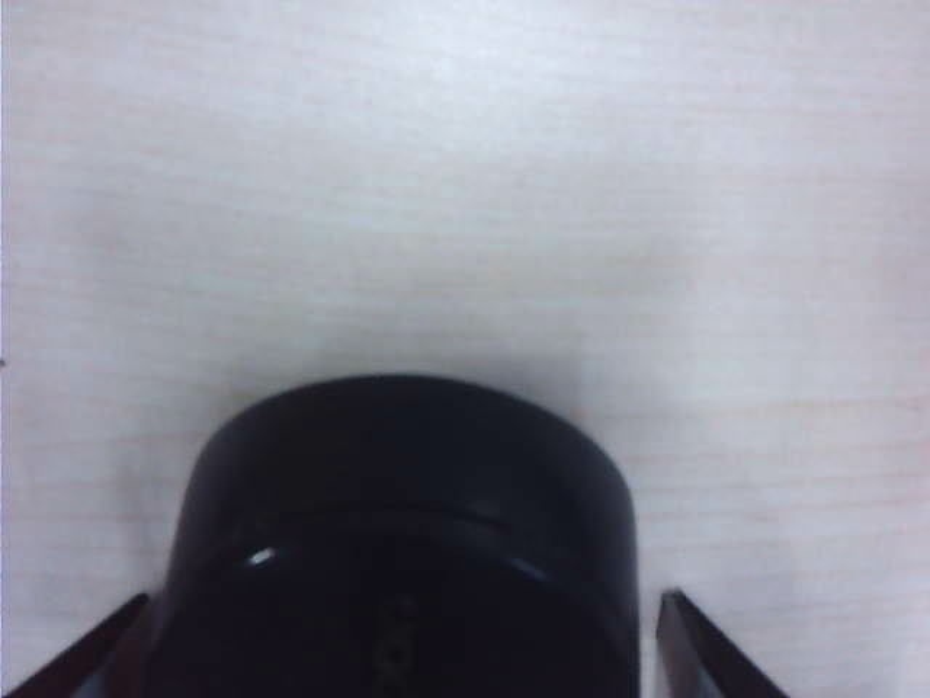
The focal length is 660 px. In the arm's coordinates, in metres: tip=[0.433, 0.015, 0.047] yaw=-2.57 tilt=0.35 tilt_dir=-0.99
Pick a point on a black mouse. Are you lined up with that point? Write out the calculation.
Black mouse: at (407, 537)
Where the gripper would land: (418, 567)
Gap right in the picture ≈ 0.002 m
Gap up in the picture ≈ 0.022 m
Picture right, in the arm's axes = (cos(yaw), sin(yaw)) = (cos(-2.57), sin(-2.57)) = (-0.841, -0.541)
Picture up, in the arm's axes = (-sin(yaw), cos(yaw)) = (0.541, -0.841)
Move = gap right × picture right + gap up × picture up = 0.002 × (-0.841, -0.541) + 0.022 × (0.541, -0.841) = (0.010, -0.020) m
Target = tip + move = (0.433, 0.015) + (0.010, -0.020) = (0.443, -0.005) m
Distance to move = √(0.010² + (-0.020)²) = 0.022 m
Lined up (within 0.02 m)? 0.022 ≥ 0.02, so no
